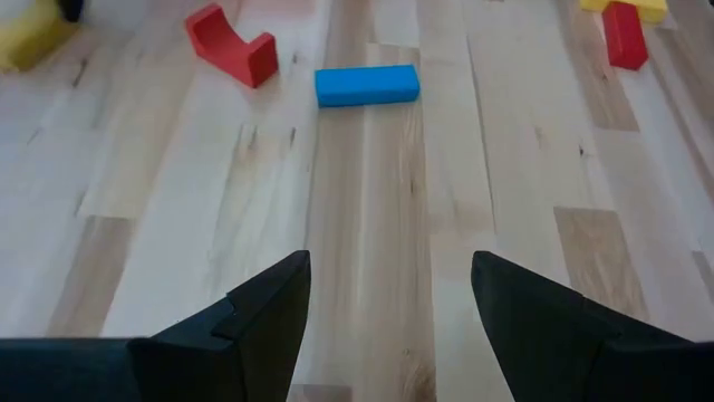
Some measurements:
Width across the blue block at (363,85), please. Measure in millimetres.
Close to 29 millimetres.
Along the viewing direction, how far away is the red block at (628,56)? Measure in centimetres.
I'd estimate 31.1 centimetres.
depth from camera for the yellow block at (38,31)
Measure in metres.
Looks like 0.260 metres.
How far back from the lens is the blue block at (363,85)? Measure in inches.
Its depth is about 10.3 inches.
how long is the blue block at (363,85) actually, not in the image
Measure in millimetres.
Around 76 millimetres long.
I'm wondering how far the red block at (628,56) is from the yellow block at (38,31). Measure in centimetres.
I get 47.0 centimetres.
